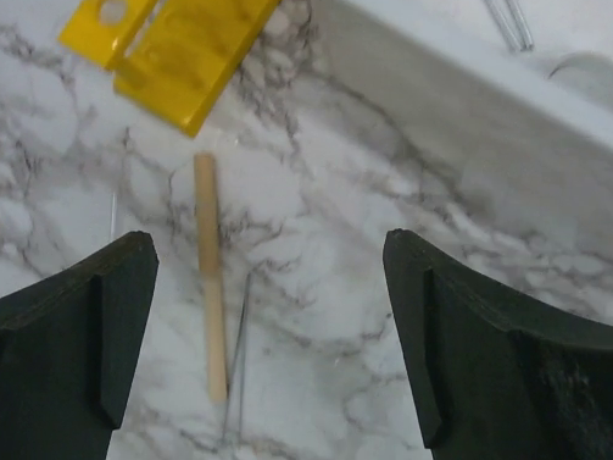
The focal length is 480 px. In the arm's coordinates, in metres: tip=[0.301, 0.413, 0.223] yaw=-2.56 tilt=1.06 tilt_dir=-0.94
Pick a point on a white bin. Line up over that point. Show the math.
White bin: at (569, 170)
Going straight down, the gripper lands at: (307, 258)
Error right in the image ≈ 0.141 m
Error up in the image ≈ 0.039 m
Image right, in the arm's axes = (cos(yaw), sin(yaw)) = (cos(-2.56), sin(-2.56)) = (-0.836, -0.549)
Image up, in the arm's axes = (-sin(yaw), cos(yaw)) = (0.549, -0.836)
Move = error right × image right + error up × image up = 0.141 × (-0.836, -0.549) + 0.039 × (0.549, -0.836) = (-0.096, -0.110) m
Goal = tip + move = (0.301, 0.413) + (-0.096, -0.110) = (0.205, 0.303) m
Distance to move = √((-0.096)² + (-0.110)²) = 0.146 m
Lined up before the move (within 0.02 m)? 0.146 ≥ 0.02, so no
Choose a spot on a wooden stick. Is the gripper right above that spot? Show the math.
Wooden stick: at (206, 195)
Going straight down, the gripper lands at: (307, 258)
Error right in the image ≈ -0.072 m
Error up in the image ≈ 0.045 m
Image right, in the arm's axes = (cos(yaw), sin(yaw)) = (cos(-2.56), sin(-2.56)) = (-0.836, -0.549)
Image up, in the arm's axes = (-sin(yaw), cos(yaw)) = (0.549, -0.836)
Move = error right × image right + error up × image up = -0.072 × (-0.836, -0.549) + 0.045 × (0.549, -0.836) = (0.085, 0.002) m
Goal = tip + move = (0.301, 0.413) + (0.085, 0.002) = (0.386, 0.415) m
Distance to move = √(0.085² + 0.002²) = 0.085 m
Lined up (within 0.02 m)? 0.085 ≥ 0.02, so no
